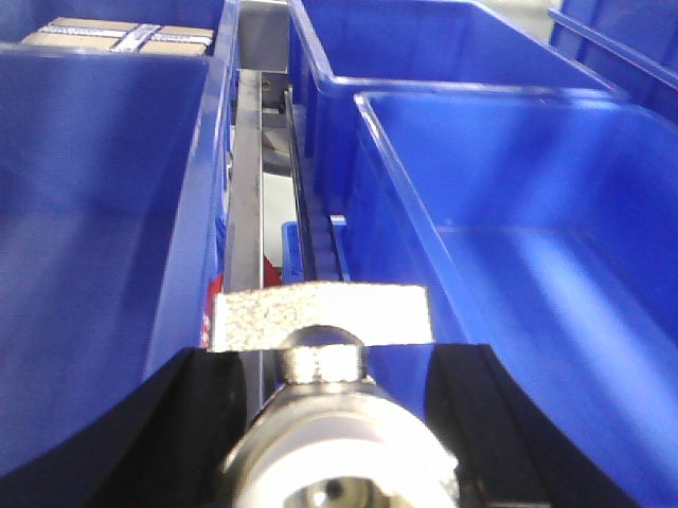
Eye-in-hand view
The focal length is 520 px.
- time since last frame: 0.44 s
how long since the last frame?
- It's been 0.44 s since the last frame.
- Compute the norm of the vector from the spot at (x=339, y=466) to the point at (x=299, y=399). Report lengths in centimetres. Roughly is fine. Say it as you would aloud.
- two centimetres
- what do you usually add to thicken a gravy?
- flour or cornstarch
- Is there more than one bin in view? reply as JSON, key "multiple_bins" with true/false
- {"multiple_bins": true}
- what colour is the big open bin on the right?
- blue
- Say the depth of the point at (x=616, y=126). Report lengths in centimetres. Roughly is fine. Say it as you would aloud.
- fifty-five centimetres
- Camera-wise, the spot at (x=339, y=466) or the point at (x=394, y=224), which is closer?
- the spot at (x=339, y=466)
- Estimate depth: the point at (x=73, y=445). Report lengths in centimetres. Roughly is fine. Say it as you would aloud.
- seven centimetres
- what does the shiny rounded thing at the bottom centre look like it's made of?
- shiny metal, maybe chrome
